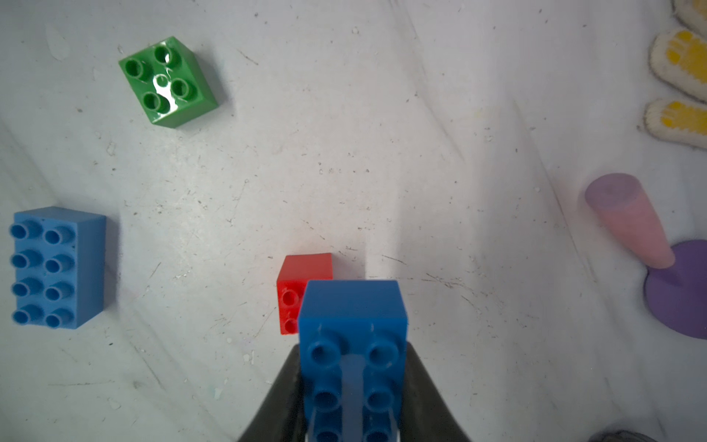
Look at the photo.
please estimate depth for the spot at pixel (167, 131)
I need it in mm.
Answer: 154 millimeters, roughly.
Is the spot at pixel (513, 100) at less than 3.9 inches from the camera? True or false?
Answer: false
